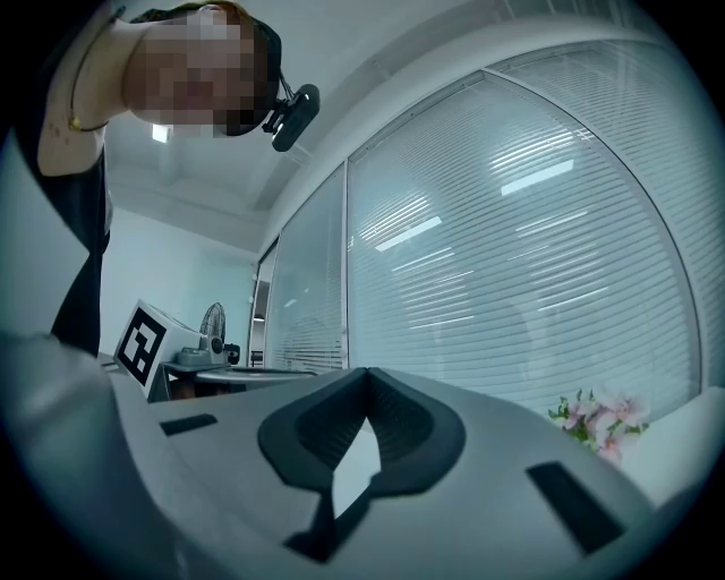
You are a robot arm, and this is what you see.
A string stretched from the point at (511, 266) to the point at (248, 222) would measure 315.4 cm.
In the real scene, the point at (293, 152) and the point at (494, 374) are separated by 268.0 cm, point to point.
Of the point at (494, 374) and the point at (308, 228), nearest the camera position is the point at (494, 374).
